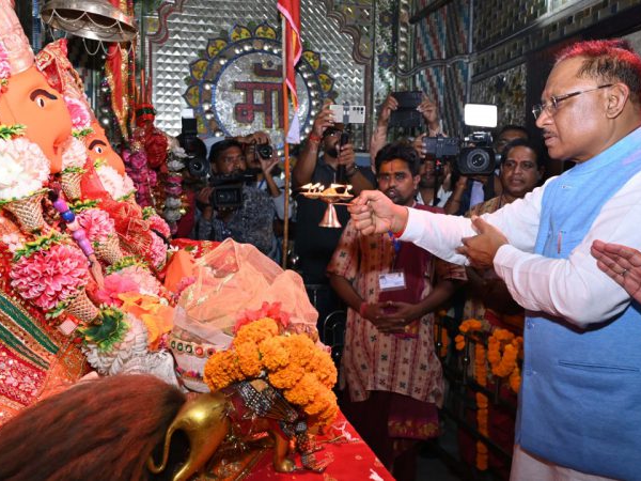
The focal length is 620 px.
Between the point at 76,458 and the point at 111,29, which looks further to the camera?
the point at 111,29

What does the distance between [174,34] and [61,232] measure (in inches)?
265

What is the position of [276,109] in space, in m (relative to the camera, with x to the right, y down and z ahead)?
(-0.61, -1.80, 8.49)

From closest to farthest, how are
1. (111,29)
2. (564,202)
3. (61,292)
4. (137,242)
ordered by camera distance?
(61,292) → (564,202) → (137,242) → (111,29)

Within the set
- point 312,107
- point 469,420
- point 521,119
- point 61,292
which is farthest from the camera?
point 312,107

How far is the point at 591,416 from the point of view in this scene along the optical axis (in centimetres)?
203

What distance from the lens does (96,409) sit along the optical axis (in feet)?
2.92

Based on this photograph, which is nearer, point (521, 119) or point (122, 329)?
point (122, 329)

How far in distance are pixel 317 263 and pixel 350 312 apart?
1261 millimetres

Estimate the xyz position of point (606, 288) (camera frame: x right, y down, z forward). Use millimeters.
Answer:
(854, 142, 1863)

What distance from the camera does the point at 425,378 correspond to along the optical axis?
3.71 m

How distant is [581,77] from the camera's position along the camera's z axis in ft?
6.93

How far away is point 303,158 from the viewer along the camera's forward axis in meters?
4.87

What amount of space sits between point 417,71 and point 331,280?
5435mm

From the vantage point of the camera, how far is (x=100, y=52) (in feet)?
18.2

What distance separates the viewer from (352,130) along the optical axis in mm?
8829

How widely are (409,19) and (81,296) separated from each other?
25.9 feet

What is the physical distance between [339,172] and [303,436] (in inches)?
120

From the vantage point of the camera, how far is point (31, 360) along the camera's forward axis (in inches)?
74.4

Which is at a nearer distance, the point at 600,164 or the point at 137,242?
the point at 600,164

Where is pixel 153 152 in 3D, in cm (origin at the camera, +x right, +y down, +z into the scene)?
(-129, -68, 475)

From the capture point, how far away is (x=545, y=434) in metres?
2.17

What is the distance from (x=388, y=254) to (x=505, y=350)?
0.89 metres
